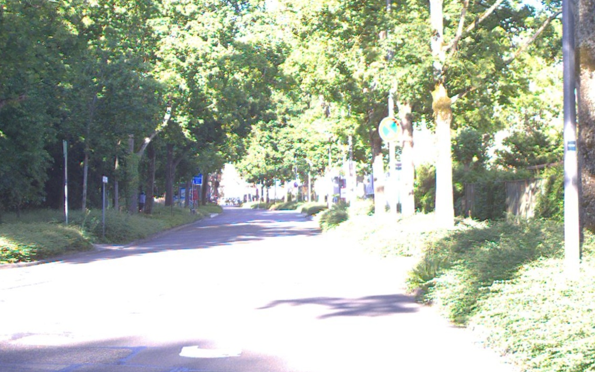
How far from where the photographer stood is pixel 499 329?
682 inches

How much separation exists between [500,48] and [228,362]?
30.5 metres

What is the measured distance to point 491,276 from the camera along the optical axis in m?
20.7

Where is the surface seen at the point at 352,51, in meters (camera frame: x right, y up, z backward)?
(1.70, 4.13, -56.67)

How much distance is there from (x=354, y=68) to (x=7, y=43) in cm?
2087

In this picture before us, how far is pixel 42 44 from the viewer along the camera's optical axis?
48.9 meters

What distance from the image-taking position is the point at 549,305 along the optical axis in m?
15.8

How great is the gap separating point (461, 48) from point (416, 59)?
1.73 metres

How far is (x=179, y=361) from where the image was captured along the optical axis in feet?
52.7

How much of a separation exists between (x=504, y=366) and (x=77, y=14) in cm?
2962

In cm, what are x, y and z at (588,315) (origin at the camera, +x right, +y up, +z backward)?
(212, -94, -1329)

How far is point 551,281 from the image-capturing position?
55.2 ft

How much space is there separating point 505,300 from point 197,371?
5335 mm

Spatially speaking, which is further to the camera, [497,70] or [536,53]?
[536,53]

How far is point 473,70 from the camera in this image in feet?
137

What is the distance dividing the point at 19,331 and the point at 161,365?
3892 millimetres

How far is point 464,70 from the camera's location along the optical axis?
40.8 m

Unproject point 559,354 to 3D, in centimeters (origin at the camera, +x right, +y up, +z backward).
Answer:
(204, -131, -1426)

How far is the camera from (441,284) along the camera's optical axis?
25.7 meters
